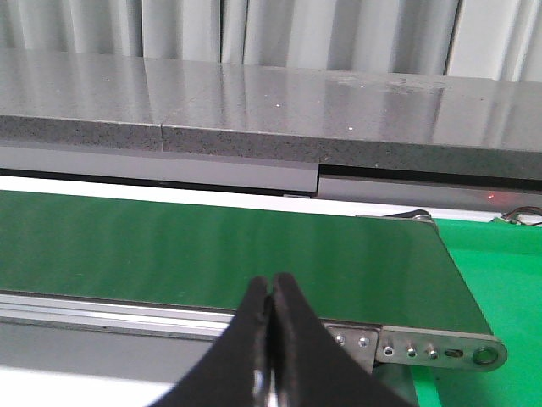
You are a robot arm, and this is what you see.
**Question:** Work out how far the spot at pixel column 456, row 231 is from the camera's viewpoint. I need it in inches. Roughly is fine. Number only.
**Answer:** 19

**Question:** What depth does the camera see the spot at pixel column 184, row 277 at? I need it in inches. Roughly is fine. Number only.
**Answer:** 12

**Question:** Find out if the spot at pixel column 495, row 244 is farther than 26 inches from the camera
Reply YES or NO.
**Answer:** NO

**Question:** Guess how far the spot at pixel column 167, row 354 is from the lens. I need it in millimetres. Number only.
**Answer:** 328

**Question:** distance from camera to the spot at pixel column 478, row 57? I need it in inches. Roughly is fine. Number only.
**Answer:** 42

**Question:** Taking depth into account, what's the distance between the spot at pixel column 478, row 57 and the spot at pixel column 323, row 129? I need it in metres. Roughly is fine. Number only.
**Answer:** 0.69

